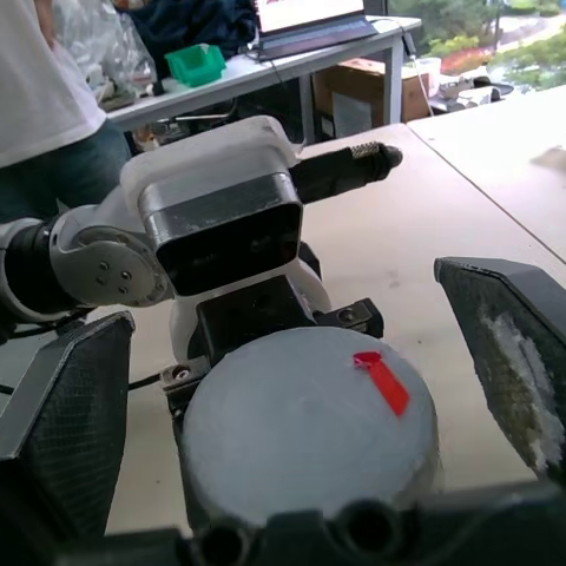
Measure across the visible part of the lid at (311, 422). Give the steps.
Physical size ≈ 4.8 cm
Edge pixels: (182, 437), (434, 409)
Size in the image = √((434 − 182)² + (437 − 409)²) = 254 px
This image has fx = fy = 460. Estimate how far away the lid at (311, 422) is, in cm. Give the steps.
Distance from the camera = focal length × physical size / size in the image = 460 × 4.8 / 254 = 8.7 cm
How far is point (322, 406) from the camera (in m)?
0.085
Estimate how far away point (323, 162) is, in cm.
17.1
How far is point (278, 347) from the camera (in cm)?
9.9
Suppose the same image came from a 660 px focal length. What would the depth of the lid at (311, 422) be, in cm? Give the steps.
Distance from the camera = focal length × physical size / size in the image = 660 × 4.8 / 254 = 12.5 cm
